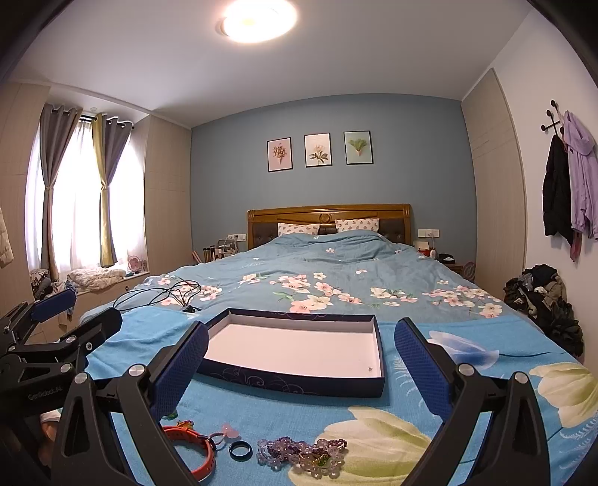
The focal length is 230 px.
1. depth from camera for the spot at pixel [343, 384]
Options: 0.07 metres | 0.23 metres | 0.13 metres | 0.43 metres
0.23 metres
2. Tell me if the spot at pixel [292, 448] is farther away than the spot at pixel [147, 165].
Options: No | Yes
No
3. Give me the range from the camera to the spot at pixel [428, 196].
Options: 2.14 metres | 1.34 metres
2.14 metres
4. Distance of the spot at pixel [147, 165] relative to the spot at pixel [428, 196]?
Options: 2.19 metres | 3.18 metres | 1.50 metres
3.18 metres
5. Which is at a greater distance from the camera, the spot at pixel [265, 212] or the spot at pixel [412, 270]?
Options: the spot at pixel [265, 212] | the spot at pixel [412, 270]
the spot at pixel [265, 212]
